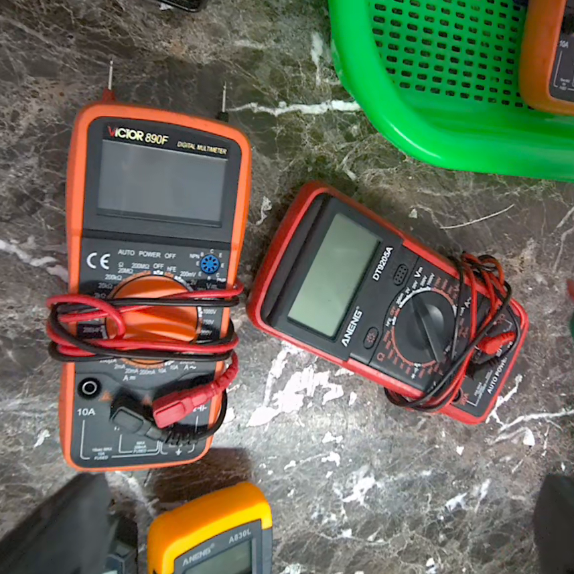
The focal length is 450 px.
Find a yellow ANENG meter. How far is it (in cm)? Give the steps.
Location: (209, 540)
Opposite edges: (149, 566), (271, 564)
Apparent span = √((271 - 149)² + (566 - 564)²) = 122 px
Real span ≈ 7.3 cm
Depth = focal length · real span / apparent span = 450 · 7.3 / 122 = 26.9 cm
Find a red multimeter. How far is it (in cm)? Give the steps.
Location: (356, 294)
Opposite edges: (361, 375), (418, 242)
Apparent span = √((418 - 361)² + (375 - 242)²) = 145 px
Real span ≈ 8.3 cm
Depth = focal length · real span / apparent span = 450 · 8.3 / 145 = 25.8 cm
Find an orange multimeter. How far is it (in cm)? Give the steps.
Location: (159, 169)
Opposite edges: (132, 468), (158, 110)
Apparent span = √((158 - 132)² + (468 - 110)²) = 359 px
Real span ≈ 16.7 cm
Depth = focal length · real span / apparent span = 450 · 16.7 / 359 = 20.9 cm
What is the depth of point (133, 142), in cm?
20.2
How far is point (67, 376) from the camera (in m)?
0.209
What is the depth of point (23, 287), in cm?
23.2
